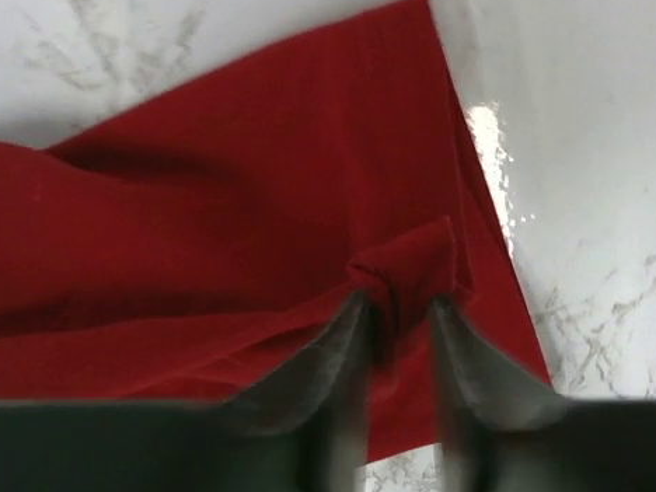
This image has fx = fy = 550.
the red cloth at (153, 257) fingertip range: 114 mm
